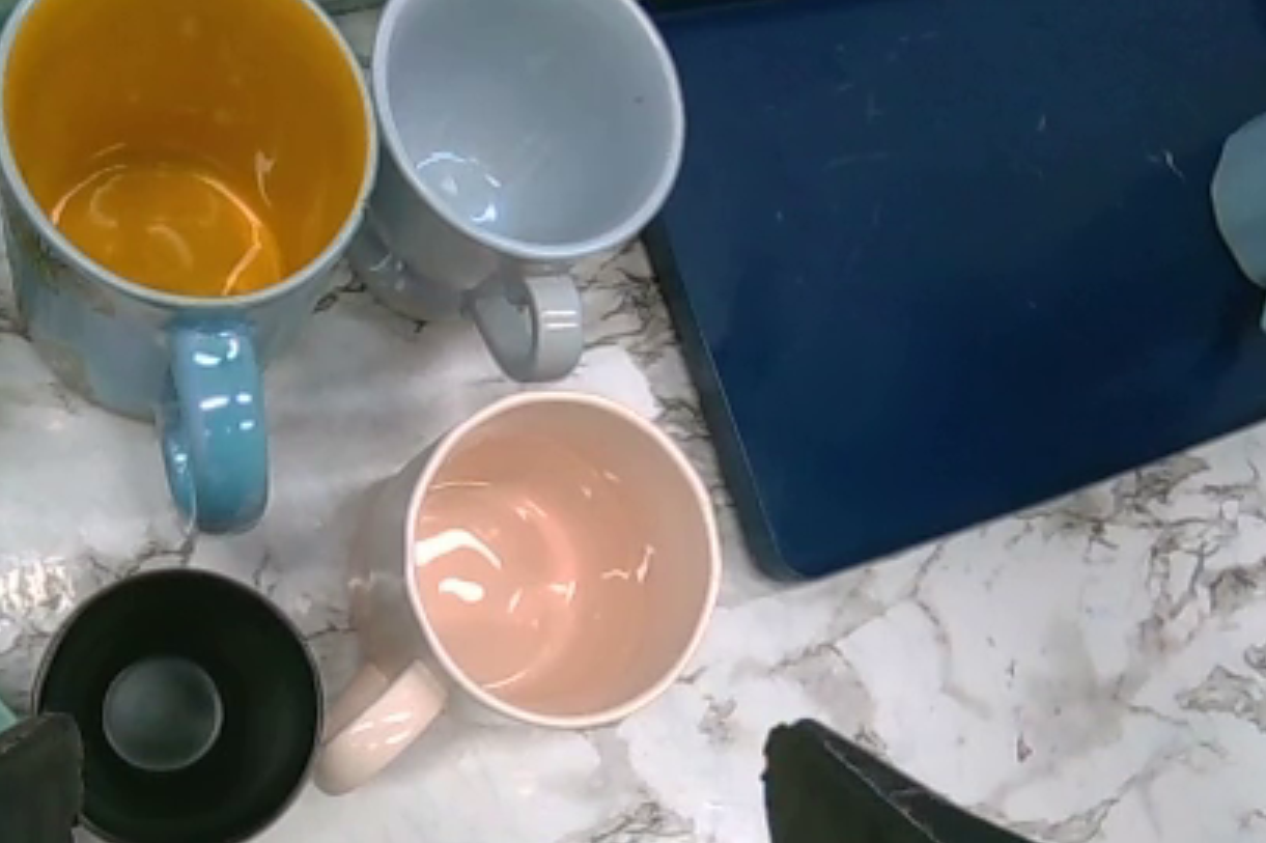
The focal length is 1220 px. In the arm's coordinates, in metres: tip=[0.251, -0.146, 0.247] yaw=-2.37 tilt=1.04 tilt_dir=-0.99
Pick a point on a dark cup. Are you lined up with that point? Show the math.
Dark cup: at (185, 676)
Going straight down, the gripper lands at: (223, 757)
Error right in the picture ≈ -0.009 m
Error up in the picture ≈ 0.024 m
Picture right, in the arm's axes = (cos(yaw), sin(yaw)) = (cos(-2.37), sin(-2.37)) = (-0.717, -0.697)
Picture up, in the arm's axes = (-sin(yaw), cos(yaw)) = (0.697, -0.717)
Move = error right · picture right + error up · picture up = -0.009 · (-0.717, -0.697) + 0.024 · (0.697, -0.717) = (0.023, -0.011) m
Goal = tip + move = (0.251, -0.146) + (0.023, -0.011) = (0.274, -0.157) m
Length of the move = √(0.023² + (-0.011)²) = 0.025 m
Lined up (within 0.02 m)? 0.025 ≥ 0.02, so no
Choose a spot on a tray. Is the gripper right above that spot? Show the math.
Tray: at (950, 278)
Going straight down, the gripper lands at: (223, 757)
Error right in the picture ≈ 0.274 m
Error up in the picture ≈ 0.183 m
Picture right, in the arm's axes = (cos(yaw), sin(yaw)) = (cos(-2.37), sin(-2.37)) = (-0.717, -0.697)
Picture up, in the arm's axes = (-sin(yaw), cos(yaw)) = (0.697, -0.717)
Move = error right · picture right + error up · picture up = 0.274 · (-0.717, -0.697) + 0.183 · (0.697, -0.717) = (-0.069, -0.322) m
Goal = tip + move = (0.251, -0.146) + (-0.069, -0.322) = (0.182, -0.468) m
Length of the move = √((-0.069)² + (-0.322)²) = 0.329 m
Lined up (within 0.02 m)? 0.329 ≥ 0.02, so no
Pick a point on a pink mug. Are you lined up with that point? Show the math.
Pink mug: at (536, 564)
Going straight down, the gripper lands at: (223, 757)
Error right in the picture ≈ 0.103 m
Error up in the picture ≈ 0.063 m
Picture right, in the arm's axes = (cos(yaw), sin(yaw)) = (cos(-2.37), sin(-2.37)) = (-0.717, -0.697)
Picture up, in the arm's axes = (-sin(yaw), cos(yaw)) = (0.697, -0.717)
Move = error right · picture right + error up · picture up = 0.103 · (-0.717, -0.697) + 0.063 · (0.697, -0.717) = (-0.030, -0.117) m
Goal = tip + move = (0.251, -0.146) + (-0.030, -0.117) = (0.221, -0.263) m
Length of the move = √((-0.030)² + (-0.117)²) = 0.121 m
Lined up (within 0.02 m)? 0.121 ≥ 0.02, so no
